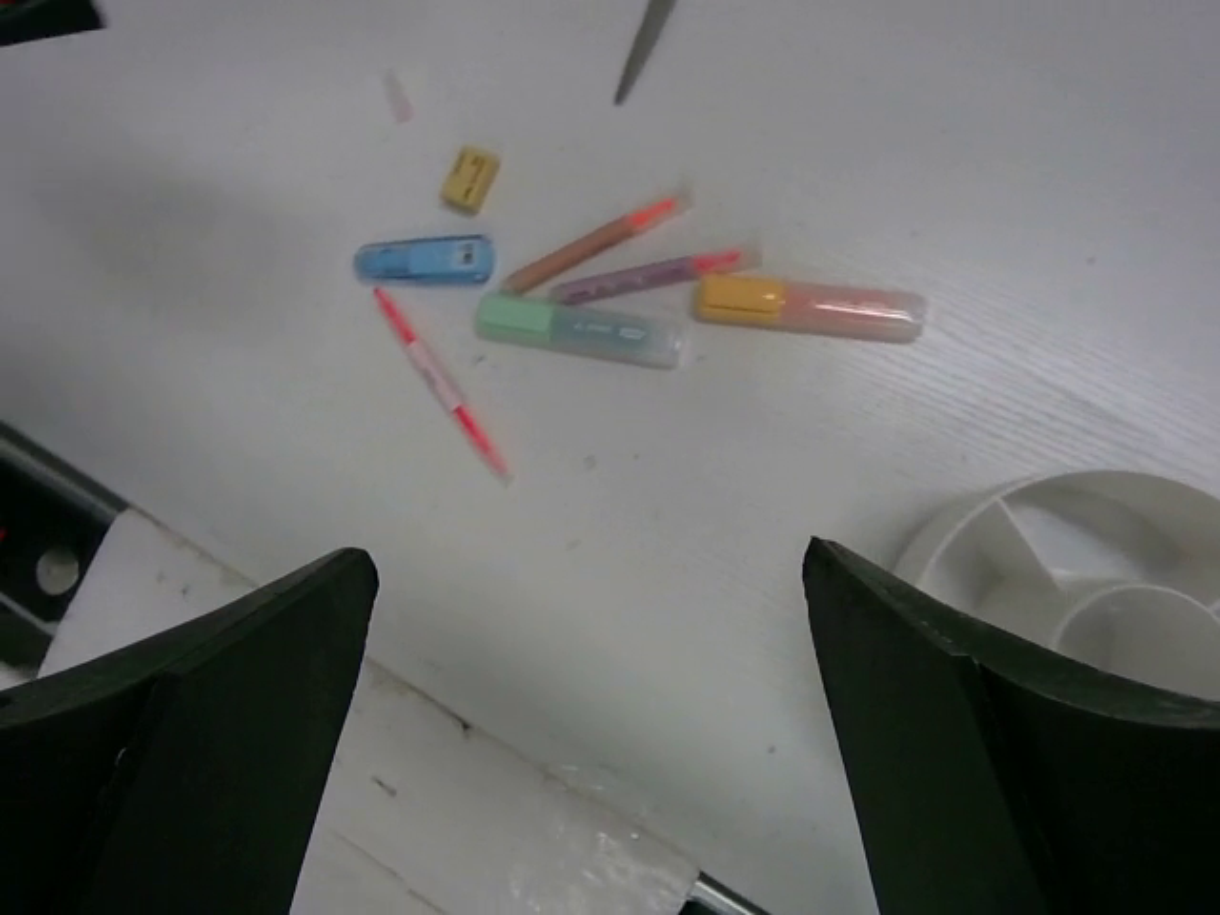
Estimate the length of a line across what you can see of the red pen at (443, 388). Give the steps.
Actual size ≈ 13.9 cm
Edge pixels: (374, 293), (509, 478)
Size in pixels = √((509 − 374)² + (478 − 293)²) = 229 px
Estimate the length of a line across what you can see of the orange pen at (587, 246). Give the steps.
Actual size ≈ 11.6 cm
Edge pixels: (502, 290), (687, 196)
Size in pixels = √((687 − 502)² + (290 − 196)²) = 208 px
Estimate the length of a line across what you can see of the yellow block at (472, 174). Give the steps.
Actual size ≈ 3.6 cm
Edge pixels: (456, 207), (484, 151)
Size in pixels = √((484 − 456)² + (207 − 151)²) = 63 px
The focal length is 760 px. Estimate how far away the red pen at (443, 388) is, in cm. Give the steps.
Distance = focal length × actual size ÷ size in pixels = 760 × 13.9 ÷ 229 = 46.1 cm
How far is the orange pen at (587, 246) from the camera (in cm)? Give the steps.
Distance = focal length × actual size ÷ size in pixels = 760 × 11.6 ÷ 208 = 42.4 cm
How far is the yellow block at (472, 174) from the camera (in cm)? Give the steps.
Distance = focal length × actual size ÷ size in pixels = 760 × 3.6 ÷ 63 = 43.4 cm
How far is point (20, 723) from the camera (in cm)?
6.6
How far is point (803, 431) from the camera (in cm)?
39.7
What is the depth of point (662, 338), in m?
0.406
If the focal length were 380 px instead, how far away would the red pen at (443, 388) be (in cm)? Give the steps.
Distance = focal length × actual size ÷ size in pixels = 380 × 13.9 ÷ 229 = 23.1 cm
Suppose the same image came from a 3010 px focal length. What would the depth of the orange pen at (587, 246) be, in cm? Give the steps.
Distance = focal length × actual size ÷ size in pixels = 3010 × 11.6 ÷ 208 = 167.9 cm
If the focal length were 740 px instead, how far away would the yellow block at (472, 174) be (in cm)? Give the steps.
Distance = focal length × actual size ÷ size in pixels = 740 × 3.6 ÷ 63 = 42.3 cm
